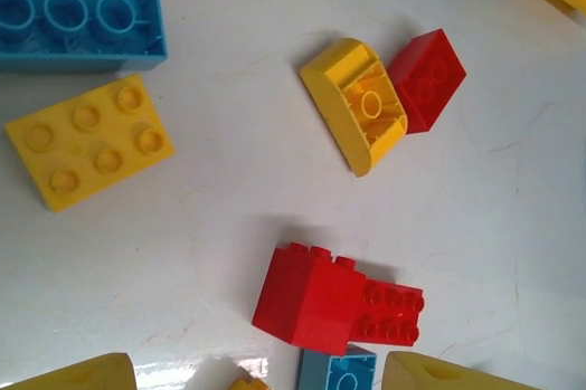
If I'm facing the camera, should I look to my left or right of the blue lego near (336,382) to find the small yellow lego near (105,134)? right
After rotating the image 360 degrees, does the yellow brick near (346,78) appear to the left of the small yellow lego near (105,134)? no
